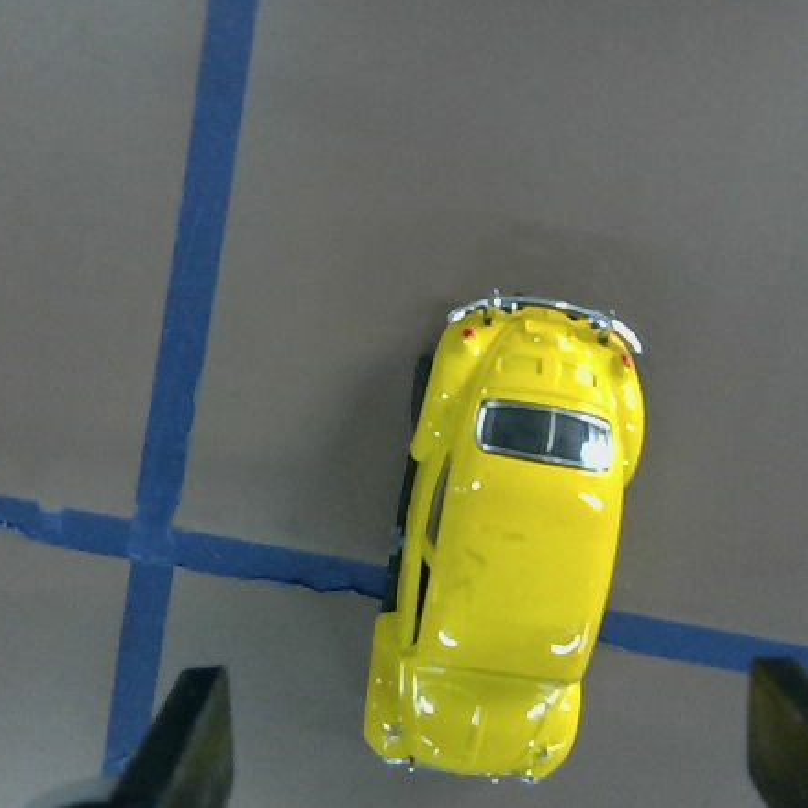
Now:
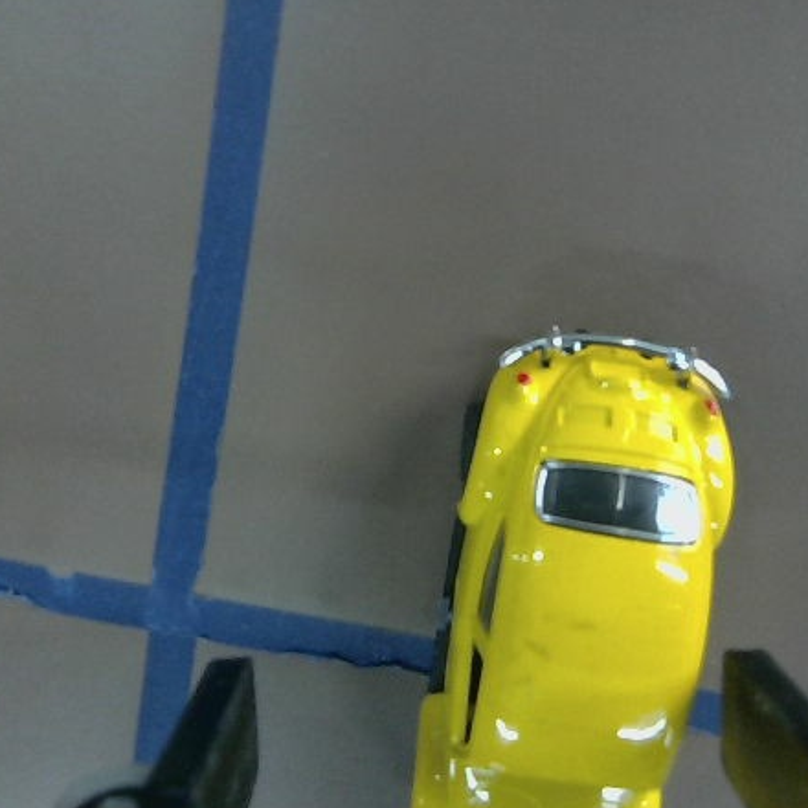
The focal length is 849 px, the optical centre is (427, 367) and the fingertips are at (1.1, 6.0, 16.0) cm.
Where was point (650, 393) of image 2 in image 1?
[575, 348]
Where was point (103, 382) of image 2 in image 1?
[92, 336]
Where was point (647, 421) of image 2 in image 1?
[572, 370]
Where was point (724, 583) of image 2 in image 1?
[634, 514]
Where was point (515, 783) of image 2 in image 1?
[455, 678]
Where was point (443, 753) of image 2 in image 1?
[393, 663]
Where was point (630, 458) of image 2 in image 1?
[557, 399]
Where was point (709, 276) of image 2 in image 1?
[626, 250]
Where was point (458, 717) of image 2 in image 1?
[407, 624]
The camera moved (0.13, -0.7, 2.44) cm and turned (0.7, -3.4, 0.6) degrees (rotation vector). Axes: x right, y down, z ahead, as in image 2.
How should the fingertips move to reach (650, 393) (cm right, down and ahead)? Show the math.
Same point in image 1: (575, 348)
Lens distortion: small
With the camera's turn undone = (575, 348) rotated by (-0.7, 3.4, -0.6) degrees = (627, 356)
Disparity in y = 356 - 393 = -37 px
Pixels from centre = 356 - 367 = -11 px
Depth = (focal length * move down - pixels from centre * move ahead) / disparity = (849 * (-0.7) - (-11) * 2.44) / (-37) = (-594.3 - (-26.84)) / (-37) = -567.46 / (-37) = 15.3 cm
Right of the camera = (x - centre x) * depth / focal length = (650 - 427) * 15.3 / 849 = 4.0 cm
Down from the camera = (y - centre y) * depth / focal length = (393 - 367) * 15.3 / 849 = 0.5 cm
Offset = (right, down, depth) - fingertips = (4.0, 0.5, 15.3) - (1.1, 6.0, 16.0) = (2.9, -5.5, -0.7) cm
Would the fingertips close on that exact spot? no
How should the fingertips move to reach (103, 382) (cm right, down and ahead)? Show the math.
Same point in image 1: (92, 336)
Lens distortion: small
With the camera's turn undone = (92, 336) rotated by (-0.7, 3.4, -0.6) degrees = (149, 350)
Disparity in x = 149 - 103 = 46 px
Pixels from centre = 149 - 427 = -278 px
Depth = (focal length * move right - pixels from centre * move ahead) / disparity = (849 * 0.13 - (-278) * 2.44) / 46 = (110.37 - (-678.32)) / 46 = 788.69 / 46 = 17.1 cm
Right of the camera = (x - centre x) * depth / focal length = (103 - 427) * 17.1 / 849 = -6.5 cm
Down from the camera = (y - centre y) * depth / focal length = (382 - 367) * 17.1 / 849 = 0.3 cm
Offset = (right, down, depth) - fingertips = (-6.5, 0.3, 17.1) - (1.1, 6.0, 16.0) = (-7.6, -5.7, 1.1) cm
Would the fingertips close on that exact spot? no
